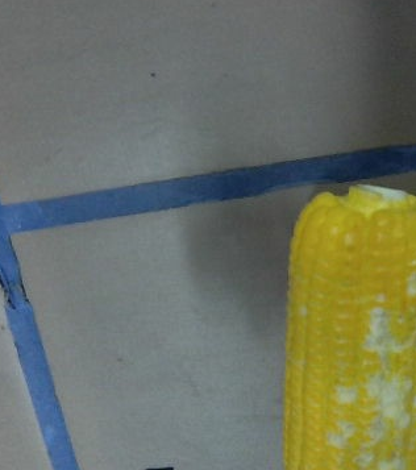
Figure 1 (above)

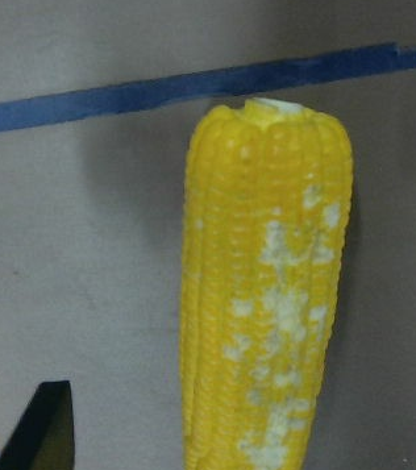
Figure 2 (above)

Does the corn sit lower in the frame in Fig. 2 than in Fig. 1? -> no
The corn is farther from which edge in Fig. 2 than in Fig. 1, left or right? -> right
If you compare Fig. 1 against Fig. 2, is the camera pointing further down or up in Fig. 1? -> up
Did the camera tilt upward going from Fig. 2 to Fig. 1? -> yes
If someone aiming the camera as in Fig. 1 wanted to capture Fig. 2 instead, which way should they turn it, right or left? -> right
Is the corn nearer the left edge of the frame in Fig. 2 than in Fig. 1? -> yes
